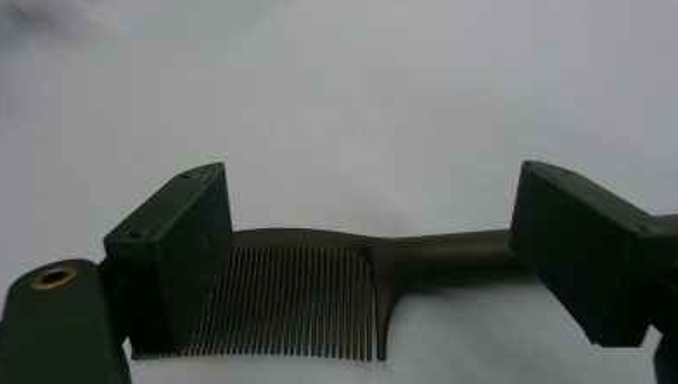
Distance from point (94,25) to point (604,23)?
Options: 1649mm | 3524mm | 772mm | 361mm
361mm
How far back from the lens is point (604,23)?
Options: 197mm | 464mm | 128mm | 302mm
197mm
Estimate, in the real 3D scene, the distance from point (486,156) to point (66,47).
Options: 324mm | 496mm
324mm
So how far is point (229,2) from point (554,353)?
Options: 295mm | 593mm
295mm
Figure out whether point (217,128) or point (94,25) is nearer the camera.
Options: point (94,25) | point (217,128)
point (217,128)
